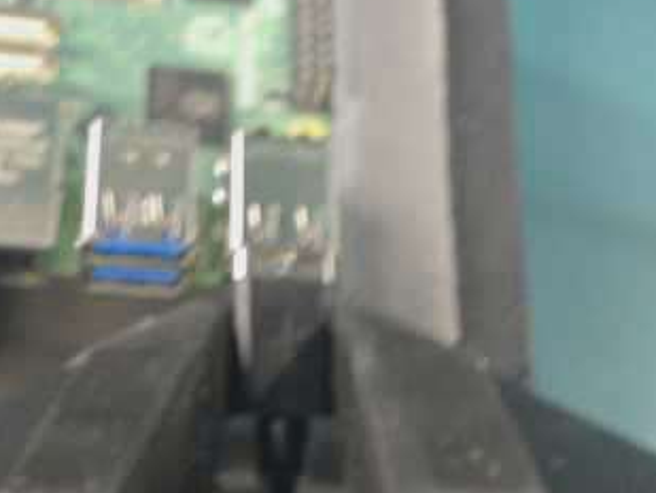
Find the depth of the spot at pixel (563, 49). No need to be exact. Roughly 27 cm.
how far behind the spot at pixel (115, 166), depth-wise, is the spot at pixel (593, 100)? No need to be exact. Roughly 10 cm.
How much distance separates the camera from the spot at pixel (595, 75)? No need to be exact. Roughly 27 cm.
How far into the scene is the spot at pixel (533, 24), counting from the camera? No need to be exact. Roughly 27 cm.
